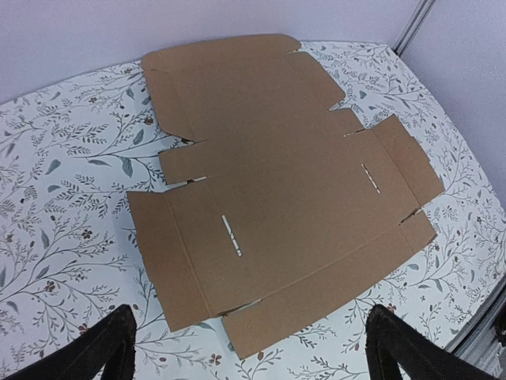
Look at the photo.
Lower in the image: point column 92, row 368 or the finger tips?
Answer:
Point column 92, row 368.
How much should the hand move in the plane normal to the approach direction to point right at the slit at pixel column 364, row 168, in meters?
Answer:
0.196 m to the right and 0.069 m down.
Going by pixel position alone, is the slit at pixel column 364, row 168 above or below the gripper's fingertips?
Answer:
Above.
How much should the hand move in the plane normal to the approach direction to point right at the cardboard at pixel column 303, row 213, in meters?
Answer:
0.074 m to the right and 0.107 m down.
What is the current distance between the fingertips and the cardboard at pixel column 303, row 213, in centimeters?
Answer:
Approx. 29.5 cm.
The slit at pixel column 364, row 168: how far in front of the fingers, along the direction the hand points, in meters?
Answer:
Approx. 0.349 m.
